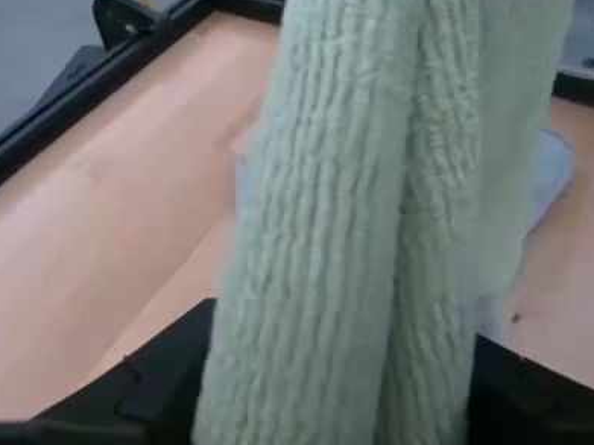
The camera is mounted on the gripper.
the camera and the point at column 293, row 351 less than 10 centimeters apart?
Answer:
Yes.
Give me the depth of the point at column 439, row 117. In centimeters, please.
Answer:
Estimated at 6.9 centimeters.
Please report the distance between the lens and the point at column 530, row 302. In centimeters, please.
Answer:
I'd say 26.0 centimeters.
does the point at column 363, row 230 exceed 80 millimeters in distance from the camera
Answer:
No.
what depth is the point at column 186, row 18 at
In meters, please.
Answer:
0.439 meters, roughly.
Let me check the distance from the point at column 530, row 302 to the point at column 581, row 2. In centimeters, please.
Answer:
The distance is about 26.2 centimeters.
